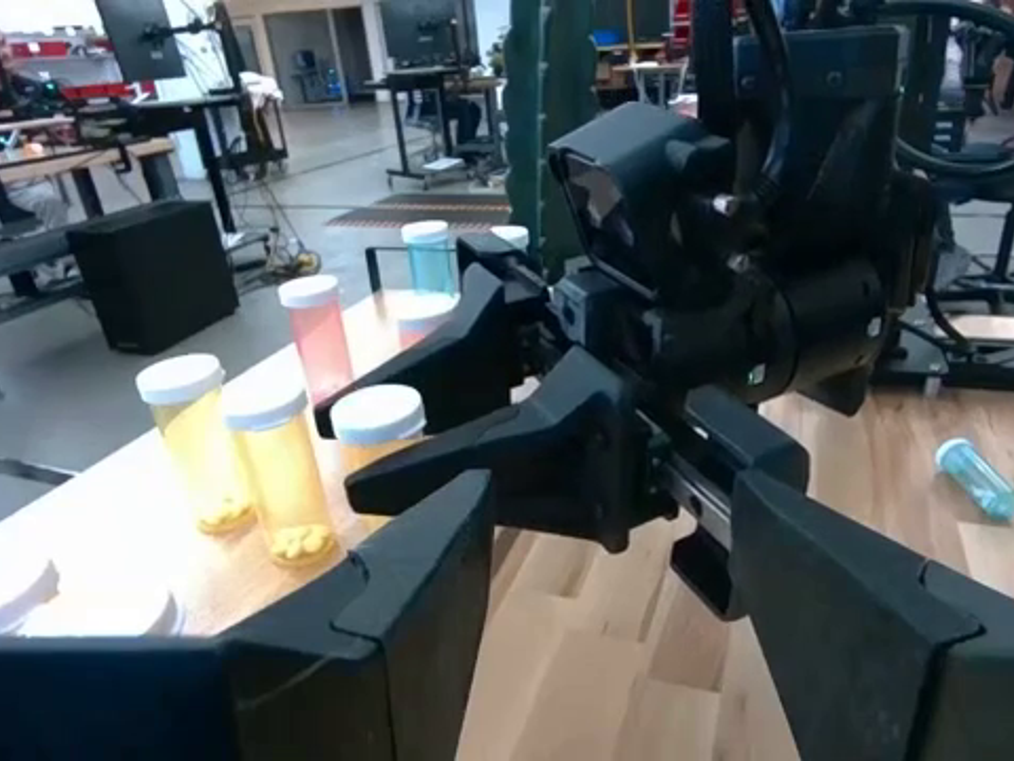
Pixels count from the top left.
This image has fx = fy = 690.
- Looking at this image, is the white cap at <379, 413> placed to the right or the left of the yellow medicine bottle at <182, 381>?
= right
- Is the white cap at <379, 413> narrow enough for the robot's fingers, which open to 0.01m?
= nope
